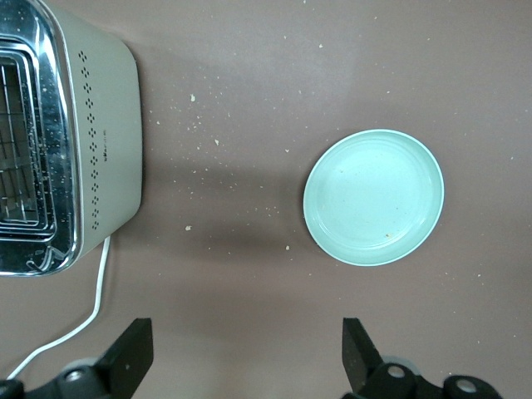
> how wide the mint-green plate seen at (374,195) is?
approx. 20.0 cm
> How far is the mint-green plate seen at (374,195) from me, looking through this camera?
approx. 46.8 cm
